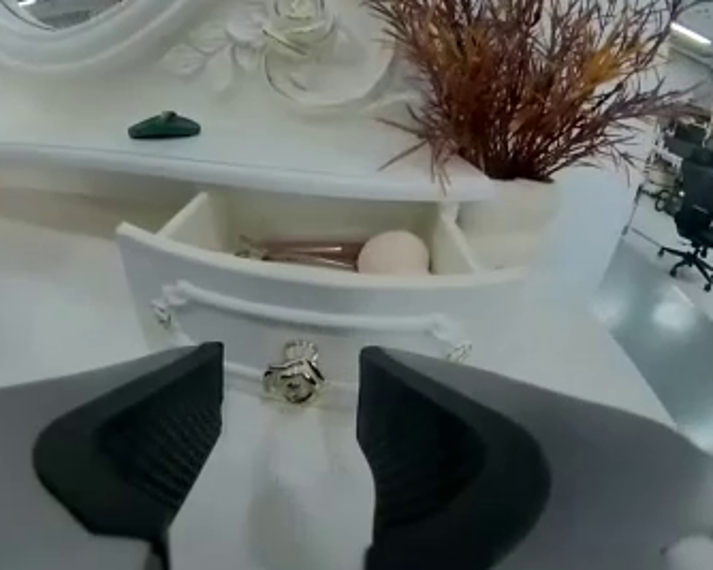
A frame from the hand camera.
the depth at the pale round puff located at (391,255)? Reply in plain English.
Answer:
The pale round puff located at (391,255) is at a depth of 18.7 cm.
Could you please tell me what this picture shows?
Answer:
It shows a gripper's two dark jaws in front of an open drawer in a white, ornately decorated piece of furniture, with a reddish-brown plant on the right.
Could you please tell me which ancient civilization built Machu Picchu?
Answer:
Machu Picchu was built by the Inca civilization.
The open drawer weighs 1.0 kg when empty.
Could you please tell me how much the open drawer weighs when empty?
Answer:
The open drawer weighs 1.0 kg when empty.
depth from camera for the dried reddish plant located at (524,41)
Reply in plain English.
Answer:
From the lens, the dried reddish plant located at (524,41) is about 15.0 cm away.
What's the camera's distance to the point located at (302,306)? Reply in plain English.
Answer:
In camera coordinates, the point located at (302,306) has a depth of 11.2 cm.
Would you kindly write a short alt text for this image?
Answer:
A gripper facing an open drawer in an ornate white vanity.
Between the point at (41,287) and the point at (562,197), what's closest to the camera? Reply in plain English.
Answer:
Of the point at (562,197) and the point at (41,287), the one nearer the lens is the point at (41,287).
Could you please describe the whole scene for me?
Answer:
A gripper with dark jaws faces a white vanity-style piece of furniture with carved floral decoration and an open drawer holding a pale round item and some slender pinkish items. A small dark green object rests on the surface above the drawer, and a reddish-brown plant stands to the right. An office-type chair and a shiny floor can be seen in the background.
